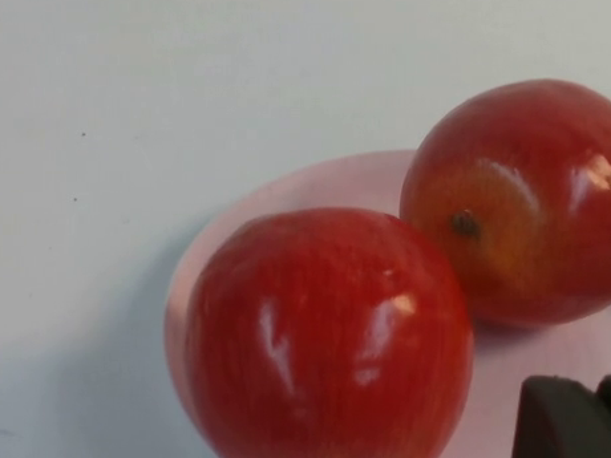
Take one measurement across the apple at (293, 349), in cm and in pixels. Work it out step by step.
Actual size: about 7.6 cm
Edge pixels: (185, 349), (472, 349)
Apparent size = 472 - 185 = 287 px
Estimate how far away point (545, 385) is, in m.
0.108
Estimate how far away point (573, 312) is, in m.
0.251
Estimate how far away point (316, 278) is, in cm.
19.4
